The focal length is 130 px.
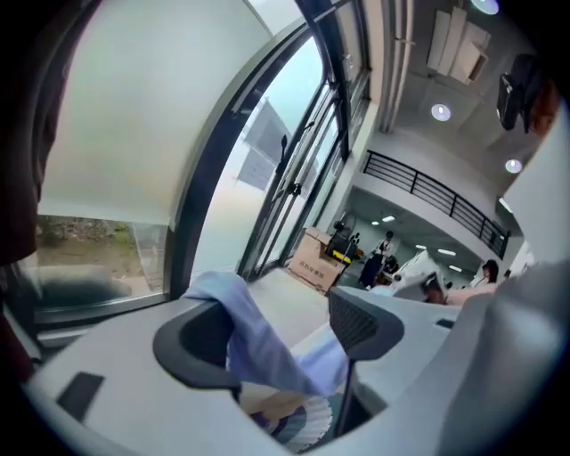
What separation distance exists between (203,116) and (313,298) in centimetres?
199.7

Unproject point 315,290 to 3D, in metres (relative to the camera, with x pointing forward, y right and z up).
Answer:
(1.792, 0.479, -0.996)

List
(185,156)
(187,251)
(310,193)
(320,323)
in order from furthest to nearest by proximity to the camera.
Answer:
1. (310,193)
2. (320,323)
3. (187,251)
4. (185,156)

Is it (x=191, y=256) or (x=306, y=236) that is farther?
(x=306, y=236)

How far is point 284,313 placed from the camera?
1.154 meters

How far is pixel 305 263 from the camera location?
74.16 inches

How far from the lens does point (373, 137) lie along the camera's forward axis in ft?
11.090

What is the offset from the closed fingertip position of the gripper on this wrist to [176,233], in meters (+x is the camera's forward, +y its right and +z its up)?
(0.411, -0.494, 0.001)

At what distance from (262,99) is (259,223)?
718mm

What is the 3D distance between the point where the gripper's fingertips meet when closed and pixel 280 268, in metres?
2.022

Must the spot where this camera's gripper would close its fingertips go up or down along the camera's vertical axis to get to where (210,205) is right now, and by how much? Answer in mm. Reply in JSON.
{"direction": "up", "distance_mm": 148}

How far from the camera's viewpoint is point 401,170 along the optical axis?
3.003 meters

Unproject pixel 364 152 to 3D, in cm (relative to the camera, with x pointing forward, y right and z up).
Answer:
(283.5, 205.5, 174.9)

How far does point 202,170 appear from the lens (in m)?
0.507

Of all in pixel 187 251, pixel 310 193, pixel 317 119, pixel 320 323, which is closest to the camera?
pixel 187 251

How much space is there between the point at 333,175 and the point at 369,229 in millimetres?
4066

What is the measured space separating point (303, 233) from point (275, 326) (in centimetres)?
129.0

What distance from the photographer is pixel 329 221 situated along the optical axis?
2674 millimetres

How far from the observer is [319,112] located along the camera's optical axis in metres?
1.029

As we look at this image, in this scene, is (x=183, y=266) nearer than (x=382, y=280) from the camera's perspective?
Yes

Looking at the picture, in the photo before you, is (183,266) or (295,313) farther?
(295,313)

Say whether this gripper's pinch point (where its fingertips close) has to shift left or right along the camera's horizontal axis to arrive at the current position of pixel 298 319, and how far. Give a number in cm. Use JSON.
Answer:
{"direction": "right", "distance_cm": 15.0}

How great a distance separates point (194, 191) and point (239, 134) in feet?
1.180

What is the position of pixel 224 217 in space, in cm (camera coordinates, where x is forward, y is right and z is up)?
(82.1, -37.1, 3.0)

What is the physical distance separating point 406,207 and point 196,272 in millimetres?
4535

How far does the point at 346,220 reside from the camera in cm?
244.6

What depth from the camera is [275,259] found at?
1.917 metres
